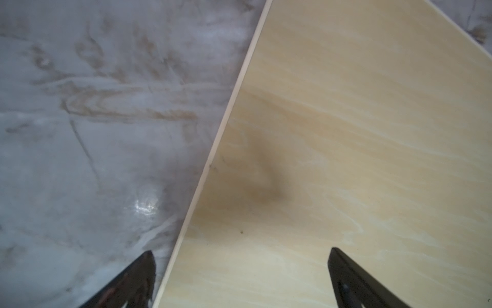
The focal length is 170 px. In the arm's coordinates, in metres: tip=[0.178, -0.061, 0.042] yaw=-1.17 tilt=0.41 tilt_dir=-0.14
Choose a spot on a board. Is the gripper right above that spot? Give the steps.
Board: pixel (351, 156)
Spot straight below the gripper: (233, 227)
Offset right in the image: about 0.096 m
Offset up in the image: about 0.048 m
Image right, in the arm's axes = (cos(yaw), sin(yaw)) = (cos(-1.17), sin(-1.17)) = (0.390, -0.921)
Image up, in the arm's axes = (-sin(yaw), cos(yaw)) = (0.921, 0.390)
Move = offset right * image right + offset up * image up = 0.096 * (0.390, -0.921) + 0.048 * (0.921, 0.390) = (0.082, -0.070) m
New position = tip + move = (0.178, -0.061) + (0.082, -0.070) = (0.260, -0.131) m
Distance to move = sqrt(0.082^2 + (-0.070)^2) = 0.108 m
Lined up (within 0.02 m)? 0.108 >= 0.02, so no
